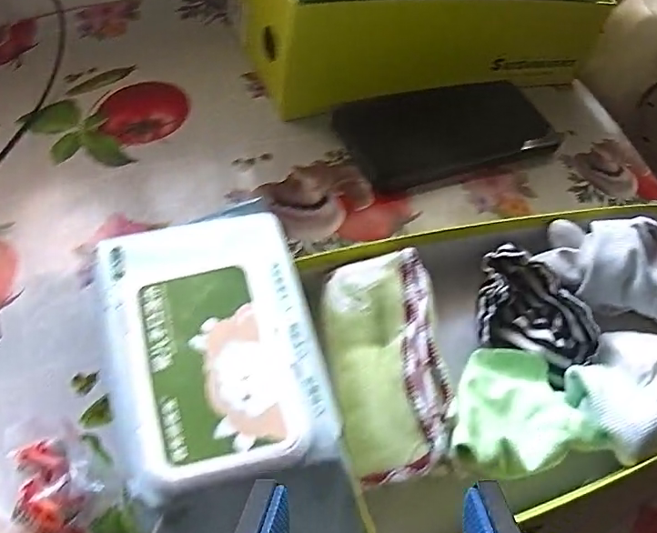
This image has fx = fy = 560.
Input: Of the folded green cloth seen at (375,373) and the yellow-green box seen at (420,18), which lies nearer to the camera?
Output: the folded green cloth
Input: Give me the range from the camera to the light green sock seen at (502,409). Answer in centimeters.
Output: approximately 25.6 centimeters
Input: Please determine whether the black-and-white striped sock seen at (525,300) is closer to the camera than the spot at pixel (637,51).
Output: yes
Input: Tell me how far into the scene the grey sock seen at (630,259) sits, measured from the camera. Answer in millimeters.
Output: approximately 277 millimeters
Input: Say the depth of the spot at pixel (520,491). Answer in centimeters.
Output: approximately 24.8 centimeters
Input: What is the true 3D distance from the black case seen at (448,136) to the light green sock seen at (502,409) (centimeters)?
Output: approximately 20.2 centimeters
